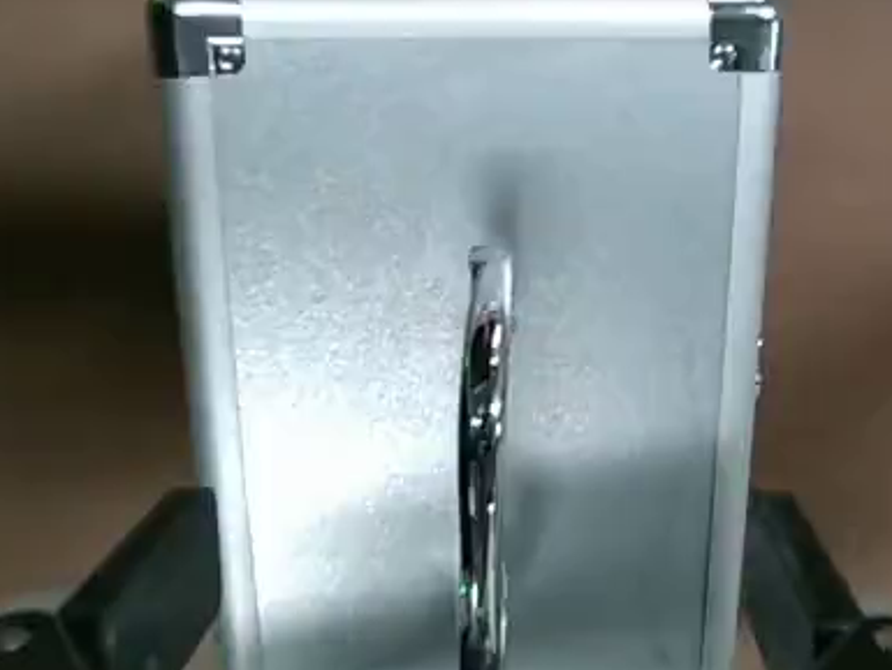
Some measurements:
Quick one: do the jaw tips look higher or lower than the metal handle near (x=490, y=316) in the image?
lower
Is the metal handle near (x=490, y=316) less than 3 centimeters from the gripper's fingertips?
nope
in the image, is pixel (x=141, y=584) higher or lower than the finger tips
lower
